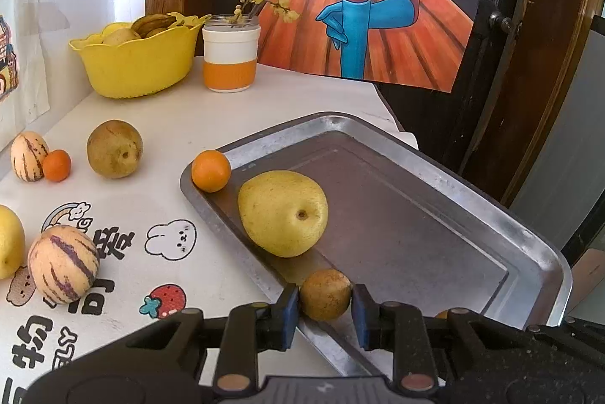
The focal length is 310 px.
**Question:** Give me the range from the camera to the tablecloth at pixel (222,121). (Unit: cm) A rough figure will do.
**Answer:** The camera is 34 cm from the tablecloth at pixel (222,121).

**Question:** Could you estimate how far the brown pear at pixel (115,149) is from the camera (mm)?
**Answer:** Estimated at 219 mm.

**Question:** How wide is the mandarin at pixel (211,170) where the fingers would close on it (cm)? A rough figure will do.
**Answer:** My estimate is 3 cm.

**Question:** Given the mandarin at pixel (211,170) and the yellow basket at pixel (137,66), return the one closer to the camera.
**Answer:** The mandarin is the nearer one.

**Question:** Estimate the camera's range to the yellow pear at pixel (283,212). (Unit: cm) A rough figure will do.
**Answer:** Approximately 18 cm.

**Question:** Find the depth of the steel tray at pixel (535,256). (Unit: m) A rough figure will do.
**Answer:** The steel tray at pixel (535,256) sits about 0.22 m away.

